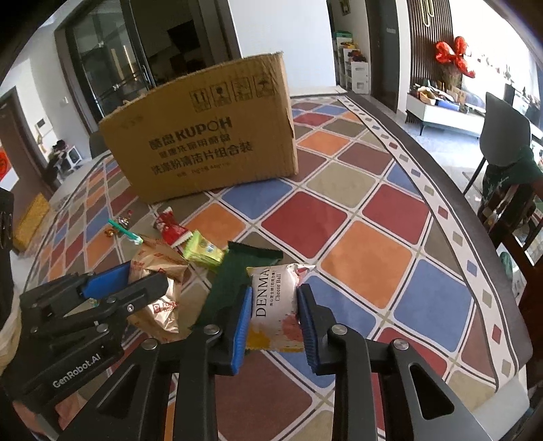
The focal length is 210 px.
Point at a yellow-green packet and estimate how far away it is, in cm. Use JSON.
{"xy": [203, 251], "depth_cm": 18.3}
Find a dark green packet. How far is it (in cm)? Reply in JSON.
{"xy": [234, 271], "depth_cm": 16.5}
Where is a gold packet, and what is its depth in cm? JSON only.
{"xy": [159, 305], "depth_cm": 13.3}
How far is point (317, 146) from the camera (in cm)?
30.0
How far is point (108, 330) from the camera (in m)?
0.068
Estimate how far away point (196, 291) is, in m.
0.179
